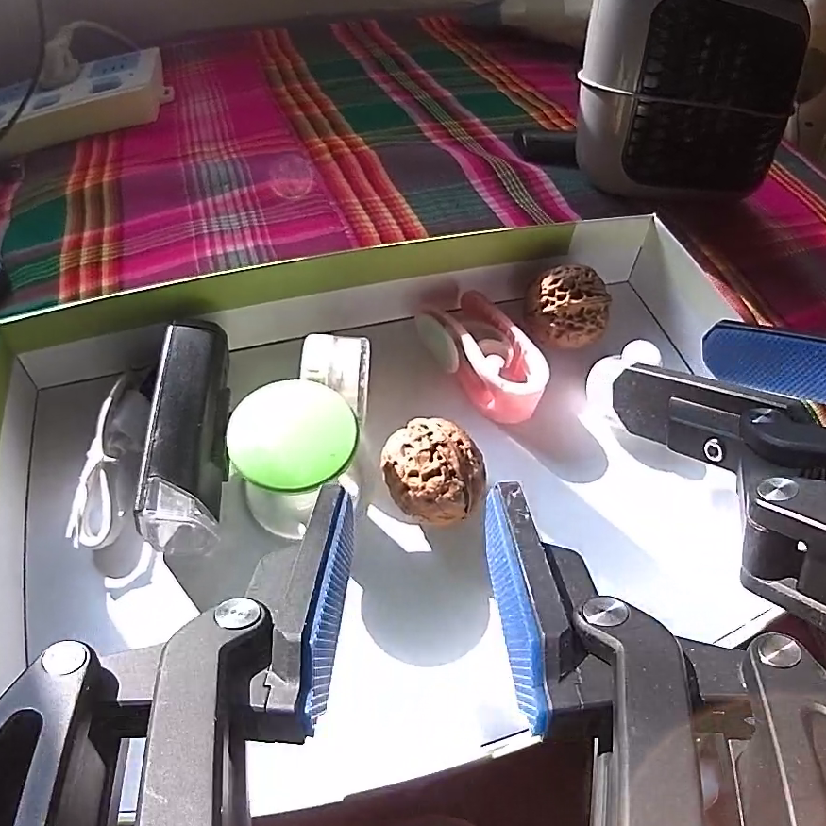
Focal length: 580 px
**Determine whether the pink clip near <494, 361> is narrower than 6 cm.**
yes

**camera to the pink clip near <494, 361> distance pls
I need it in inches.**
Maybe 7.1 in.

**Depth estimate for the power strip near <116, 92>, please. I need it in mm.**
287 mm, roughly.

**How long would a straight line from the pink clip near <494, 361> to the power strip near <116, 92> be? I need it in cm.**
Just about 27.8 cm.

